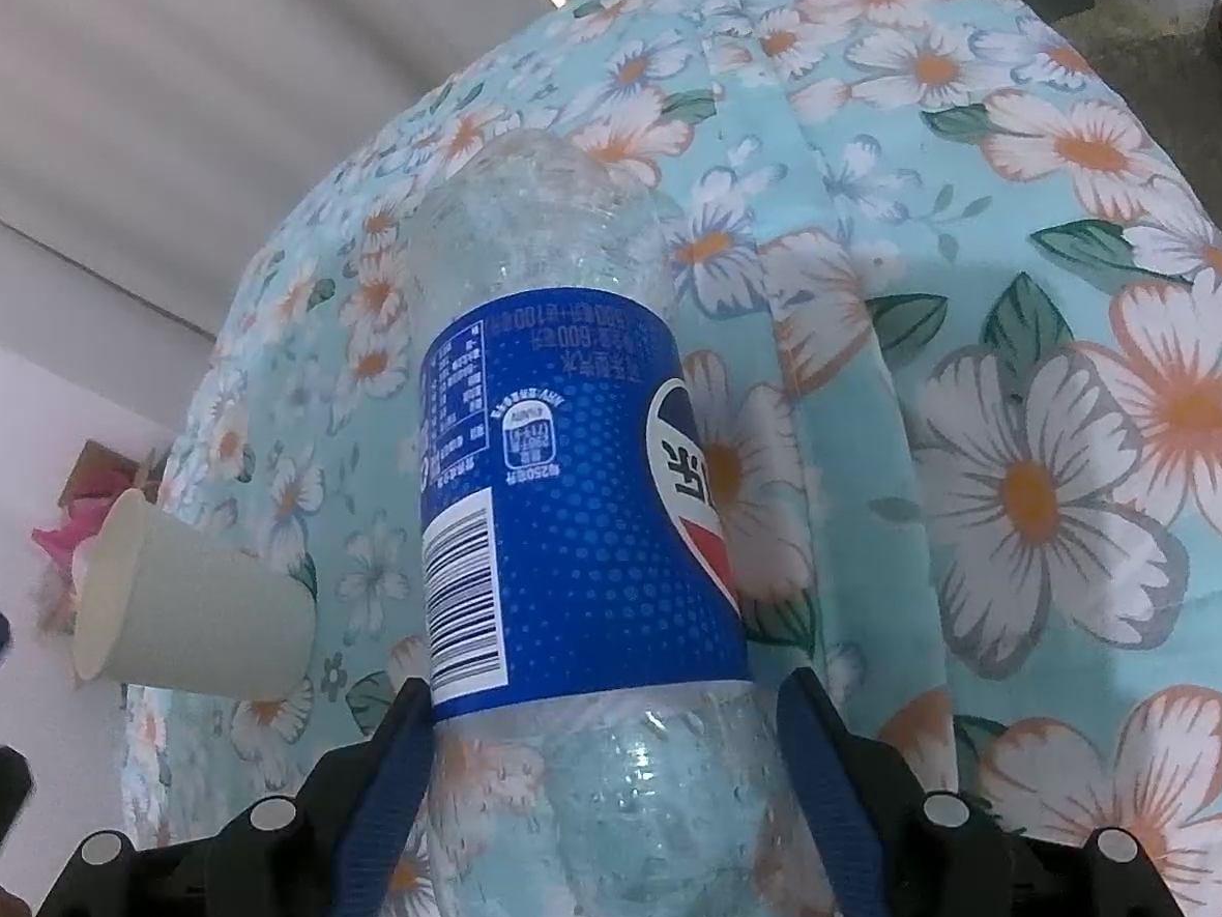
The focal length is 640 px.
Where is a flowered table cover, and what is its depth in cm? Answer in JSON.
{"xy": [1023, 479], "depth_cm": 12.0}
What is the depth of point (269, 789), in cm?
23.2
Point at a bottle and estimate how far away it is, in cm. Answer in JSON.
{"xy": [609, 774], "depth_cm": 9.8}
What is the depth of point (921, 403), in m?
0.14
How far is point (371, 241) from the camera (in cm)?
33.6
